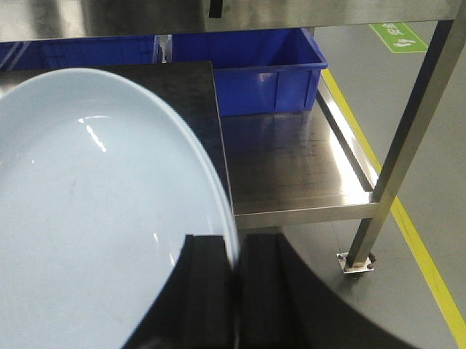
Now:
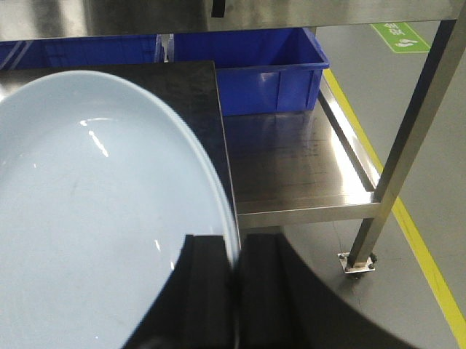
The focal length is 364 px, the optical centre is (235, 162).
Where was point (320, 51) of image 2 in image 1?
[318, 52]
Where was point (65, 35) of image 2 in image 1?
[62, 36]
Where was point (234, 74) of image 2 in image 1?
[232, 74]
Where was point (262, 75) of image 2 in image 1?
[260, 75]
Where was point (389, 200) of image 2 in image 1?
[388, 200]
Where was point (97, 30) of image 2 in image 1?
[95, 31]
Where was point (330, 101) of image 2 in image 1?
[328, 101]
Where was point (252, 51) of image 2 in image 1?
[250, 52]
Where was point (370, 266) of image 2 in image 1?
[369, 266]
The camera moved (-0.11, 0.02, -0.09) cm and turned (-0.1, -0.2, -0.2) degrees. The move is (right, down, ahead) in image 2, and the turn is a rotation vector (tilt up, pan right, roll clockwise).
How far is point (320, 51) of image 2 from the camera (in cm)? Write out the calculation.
Same point in image 1: (318, 52)
Lens distortion: small
With the camera's turn undone = (318, 52) rotated by (0.1, 0.2, 0.2) degrees = (320, 52)
Disparity in y = 52 - 51 = 1 px, too small to triangulate
Estimated depth ≈ 112.1 cm
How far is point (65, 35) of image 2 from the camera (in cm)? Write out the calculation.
Same point in image 1: (62, 36)
Lens distortion: small
With the camera's turn undone = (62, 36) rotated by (0.1, 0.2, 0.2) degrees = (64, 35)
Disparity in x = 64 - 65 = -1 px, too small to triangulate
Estimated depth ≈ 51.6 cm
